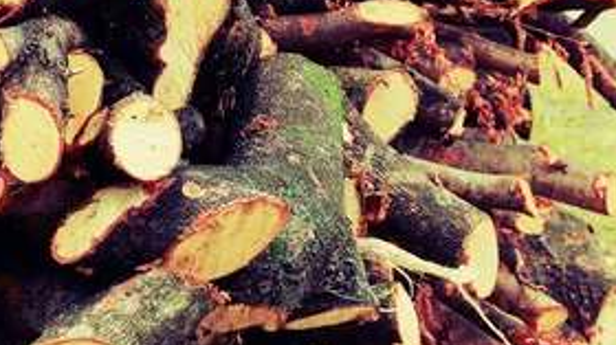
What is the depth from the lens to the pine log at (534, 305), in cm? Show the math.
Edge pixels: (495, 283), (563, 327)
Real size parallel to the image plane ≈ 31.2 cm
Apparent size = √((563 − 495)² + (327 − 283)²) = 81 px
Focal length ≈ 1770 px
Distance = focal length × real size ÷ apparent size = 1770 × 31.2 ÷ 81 = 681.8 cm
